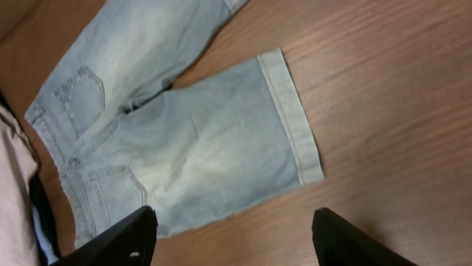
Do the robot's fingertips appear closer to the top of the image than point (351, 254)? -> Yes
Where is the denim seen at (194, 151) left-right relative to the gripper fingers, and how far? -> Left 7 centimeters
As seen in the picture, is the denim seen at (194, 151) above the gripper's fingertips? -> Yes
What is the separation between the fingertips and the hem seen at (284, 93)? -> 28 centimeters
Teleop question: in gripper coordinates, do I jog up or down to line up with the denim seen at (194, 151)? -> Down
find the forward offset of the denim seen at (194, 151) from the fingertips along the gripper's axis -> 29 centimeters
